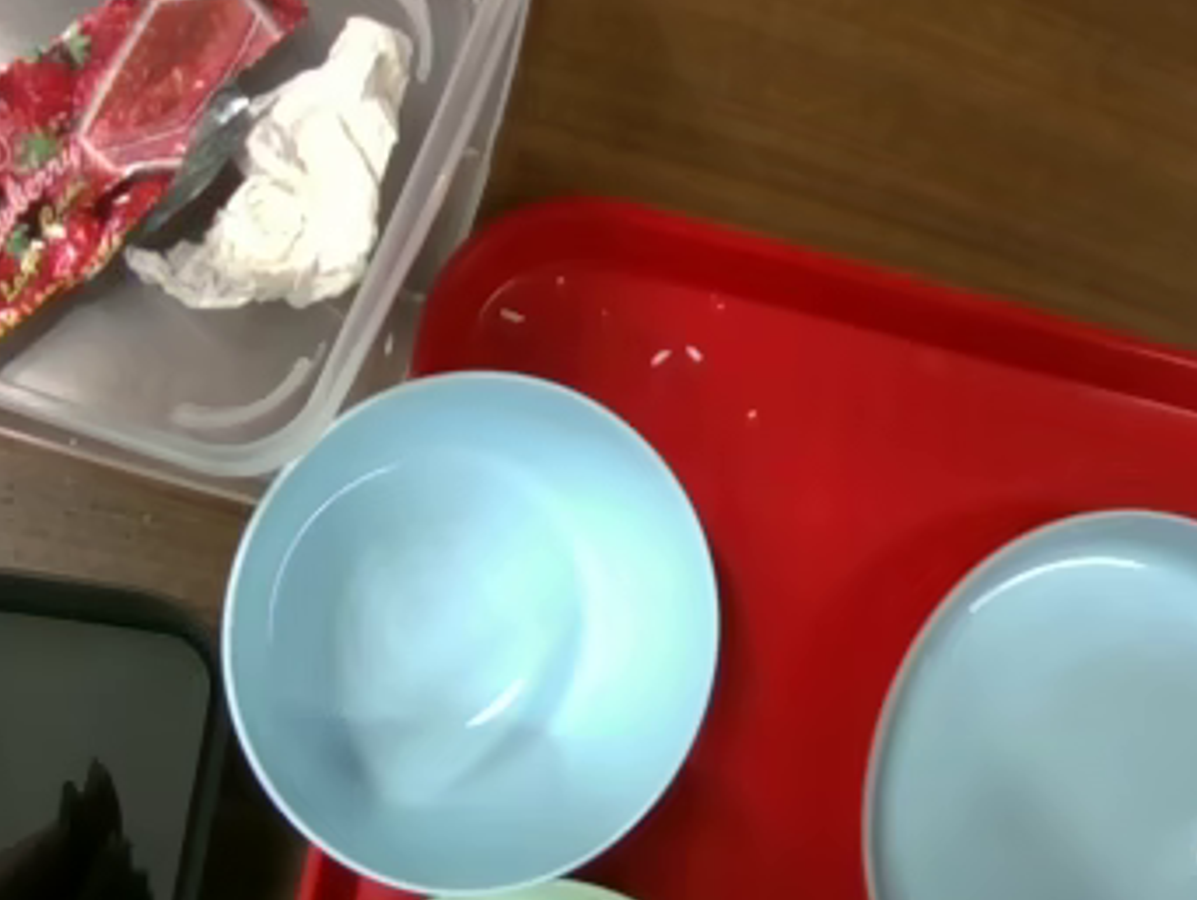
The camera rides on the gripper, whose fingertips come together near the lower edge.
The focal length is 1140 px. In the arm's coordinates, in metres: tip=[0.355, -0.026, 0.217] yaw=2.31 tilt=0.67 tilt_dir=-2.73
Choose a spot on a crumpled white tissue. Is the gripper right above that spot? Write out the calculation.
Crumpled white tissue: pixel (285, 173)
Spot straight below the gripper: (477, 728)
Offset right in the image: about -0.057 m
Offset up in the image: about 0.141 m
Image right, in the arm's axes = (cos(yaw), sin(yaw)) = (cos(2.31), sin(2.31)) = (-0.674, 0.739)
Image up, in the arm's axes = (-sin(yaw), cos(yaw)) = (-0.739, -0.674)
Move = offset right * image right + offset up * image up = -0.057 * (-0.674, 0.739) + 0.141 * (-0.739, -0.674) = (-0.066, -0.137) m
Goal = tip + move = (0.355, -0.026) + (-0.066, -0.137) = (0.289, -0.163) m
Length of the move = sqrt((-0.066)^2 + (-0.137)^2) = 0.152 m
Lined up (within 0.02 m)? 0.152 >= 0.02, so no
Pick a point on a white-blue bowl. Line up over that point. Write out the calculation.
White-blue bowl: pixel (470, 628)
Spot straight below the gripper: (477, 728)
Offset right in the image: about -0.003 m
Offset up in the image: about 0.027 m
Image right, in the arm's axes = (cos(yaw), sin(yaw)) = (cos(2.31), sin(2.31)) = (-0.674, 0.739)
Image up, in the arm's axes = (-sin(yaw), cos(yaw)) = (-0.739, -0.674)
Move = offset right * image right + offset up * image up = -0.003 * (-0.674, 0.739) + 0.027 * (-0.739, -0.674) = (-0.018, -0.020) m
Goal = tip + move = (0.355, -0.026) + (-0.018, -0.020) = (0.337, -0.046) m
Length of the move = sqrt((-0.018)^2 + (-0.020)^2) = 0.027 m
Lined up before the move (within 0.02 m)? 0.027 >= 0.02, so no
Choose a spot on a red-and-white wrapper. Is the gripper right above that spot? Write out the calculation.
Red-and-white wrapper: pixel (61, 134)
Spot straight below the gripper: (477, 728)
Offset right in the image: about -0.113 m
Offset up in the image: about 0.150 m
Image right, in the arm's axes = (cos(yaw), sin(yaw)) = (cos(2.31), sin(2.31)) = (-0.674, 0.739)
Image up, in the arm's axes = (-sin(yaw), cos(yaw)) = (-0.739, -0.674)
Move = offset right * image right + offset up * image up = -0.113 * (-0.674, 0.739) + 0.150 * (-0.739, -0.674) = (-0.035, -0.185) m
Goal = tip + move = (0.355, -0.026) + (-0.035, -0.185) = (0.320, -0.211) m
Length of the move = sqrt((-0.035)^2 + (-0.185)^2) = 0.188 m
Lined up (within 0.02 m)? 0.188 >= 0.02, so no
